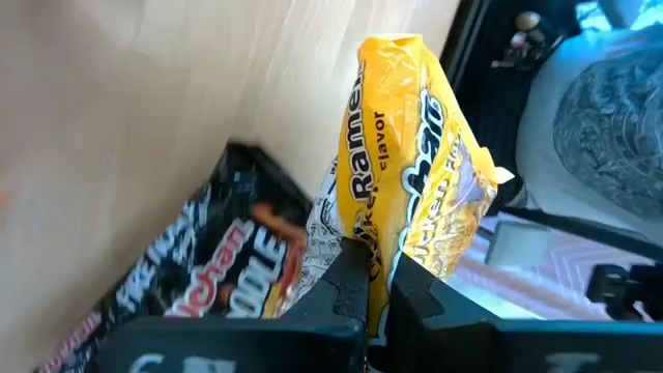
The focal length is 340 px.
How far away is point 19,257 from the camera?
119 mm

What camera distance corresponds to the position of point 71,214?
12.6 centimetres

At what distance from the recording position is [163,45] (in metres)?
0.128

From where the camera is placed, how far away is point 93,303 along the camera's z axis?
14.0cm

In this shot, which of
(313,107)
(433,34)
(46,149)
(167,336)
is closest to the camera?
(167,336)

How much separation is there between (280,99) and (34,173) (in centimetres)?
10.2

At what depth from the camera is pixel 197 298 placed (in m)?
0.130

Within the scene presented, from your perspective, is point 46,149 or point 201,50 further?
point 201,50

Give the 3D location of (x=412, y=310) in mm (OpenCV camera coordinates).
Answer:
(15, 22, 62)

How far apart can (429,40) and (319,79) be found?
0.325 feet

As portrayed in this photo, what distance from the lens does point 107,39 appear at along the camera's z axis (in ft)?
0.383

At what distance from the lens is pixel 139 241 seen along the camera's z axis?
145 mm

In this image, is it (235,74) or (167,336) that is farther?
(235,74)

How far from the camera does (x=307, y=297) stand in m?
0.065

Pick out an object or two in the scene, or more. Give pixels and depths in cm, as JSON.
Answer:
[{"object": "dark packet", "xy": [211, 270], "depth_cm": 13.5}]

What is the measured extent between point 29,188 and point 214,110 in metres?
0.072

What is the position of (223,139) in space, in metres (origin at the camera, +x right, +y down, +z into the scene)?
(-0.052, -0.024, 0.156)

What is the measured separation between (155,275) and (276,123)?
3.51 inches
